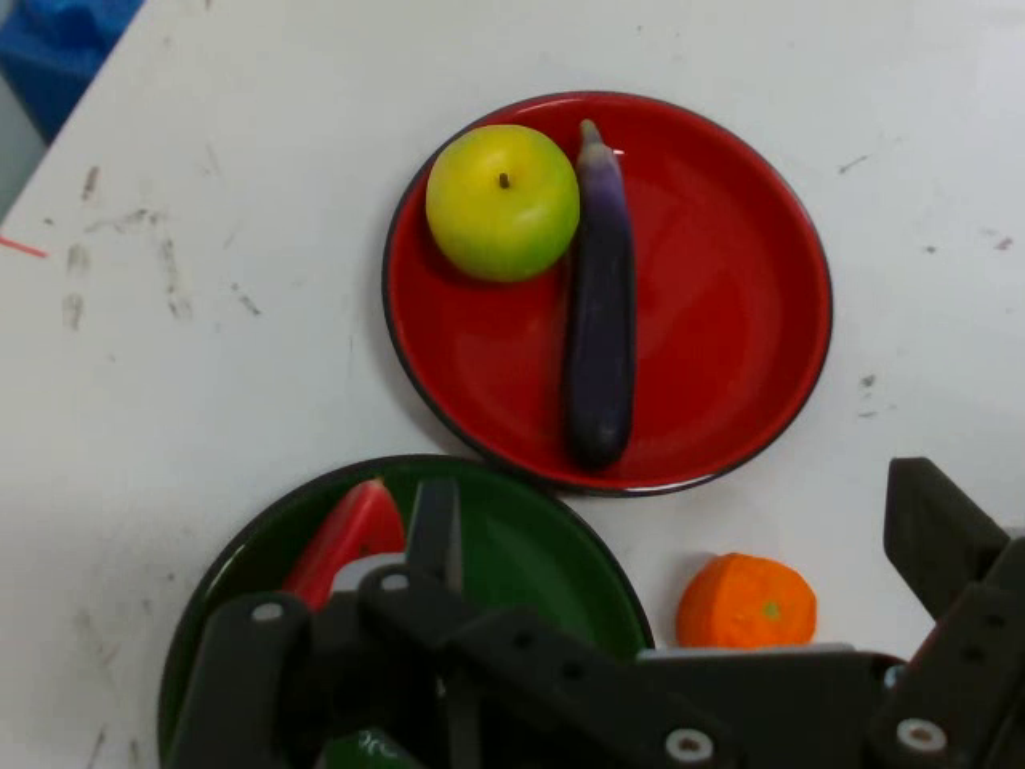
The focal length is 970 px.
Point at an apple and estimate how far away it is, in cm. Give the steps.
Pixel: (503, 196)
Edges: (502, 125), (502, 281)
Size in the image = 281 - 125 = 156 px
Actual size: about 8.1 cm
Depth = focal length * actual size / size in the image = 970 * 8.1 / 156 = 50.4 cm
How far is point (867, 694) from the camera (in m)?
0.109
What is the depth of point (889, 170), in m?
0.593
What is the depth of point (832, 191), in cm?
58.4
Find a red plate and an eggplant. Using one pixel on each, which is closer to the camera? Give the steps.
Red plate: pixel (734, 300), depth: about 54.4 cm
Eggplant: pixel (599, 367), depth: about 48.1 cm
Compare the depths: 48.1 < 54.4
Answer: eggplant
